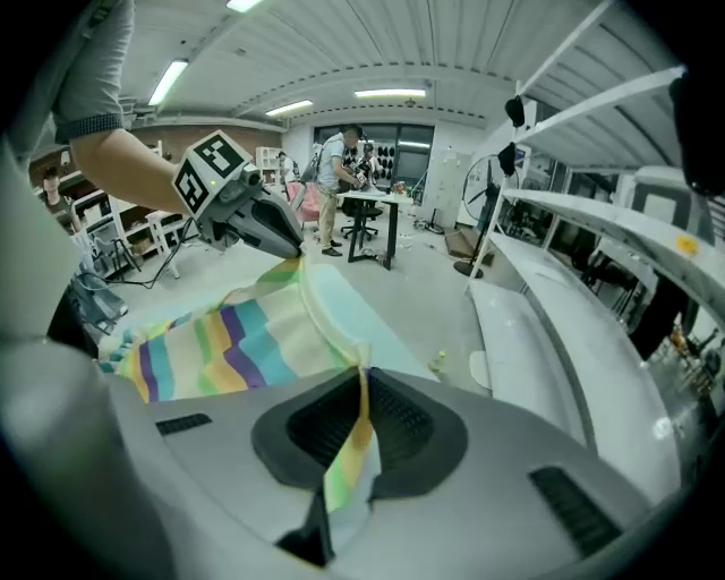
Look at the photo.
The camera is separated from the surface at <324, 253> by 2.1 metres.
Of the surface at <363, 246> and the surface at <408, 274>, the more remote from the camera is the surface at <363, 246>.
Along the camera's viewing axis, the surface at <437, 232> is 3.4 metres out.
Between the surface at <520, 310> and the surface at <264, 165>, the one closer to the camera is the surface at <520, 310>.
The surface at <514, 221> has a depth from the camera of 3.2 metres.
The real-world distance between the surface at <520, 310> and the surface at <408, 274> is approximately 1.1 metres.
